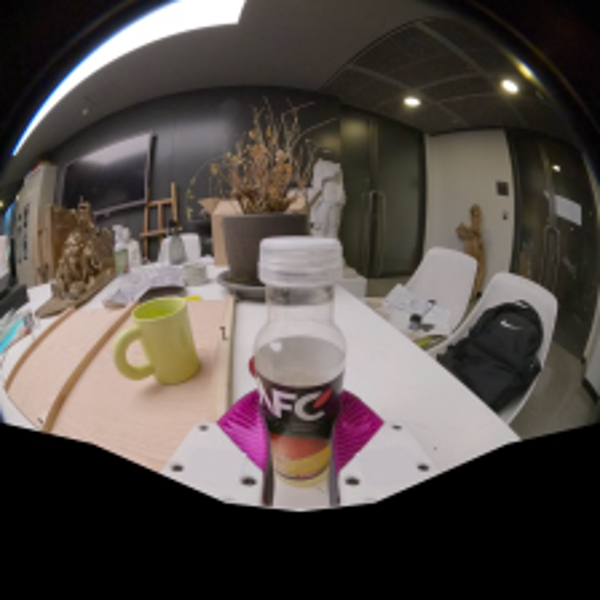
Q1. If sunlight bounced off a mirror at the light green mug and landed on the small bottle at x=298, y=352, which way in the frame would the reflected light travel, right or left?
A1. Right.

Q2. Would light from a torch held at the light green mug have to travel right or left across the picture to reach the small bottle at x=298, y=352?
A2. Right.

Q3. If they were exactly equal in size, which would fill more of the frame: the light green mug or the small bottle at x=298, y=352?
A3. The small bottle.

